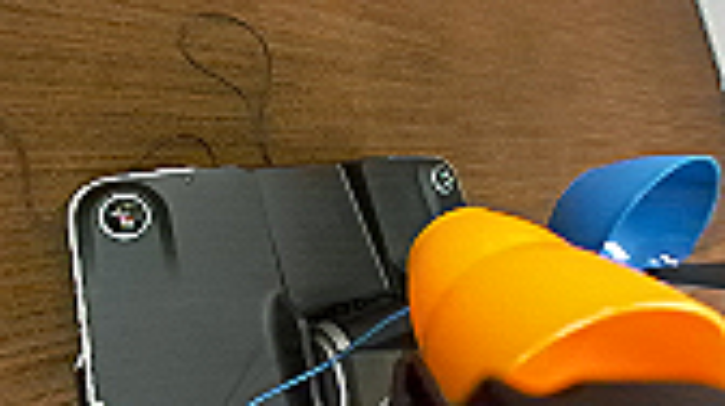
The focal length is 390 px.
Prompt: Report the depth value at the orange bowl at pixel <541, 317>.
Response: Roughly 118 mm from the viewpoint.

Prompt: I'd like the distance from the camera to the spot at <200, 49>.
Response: 825 mm.

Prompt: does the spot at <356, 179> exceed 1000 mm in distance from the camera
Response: No.

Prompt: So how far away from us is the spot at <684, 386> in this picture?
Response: Estimated at 91 mm.

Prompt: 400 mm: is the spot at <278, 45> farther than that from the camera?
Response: Yes.

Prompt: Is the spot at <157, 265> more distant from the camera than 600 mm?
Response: No.

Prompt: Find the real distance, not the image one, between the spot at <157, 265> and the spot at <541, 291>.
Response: It's about 460 mm.

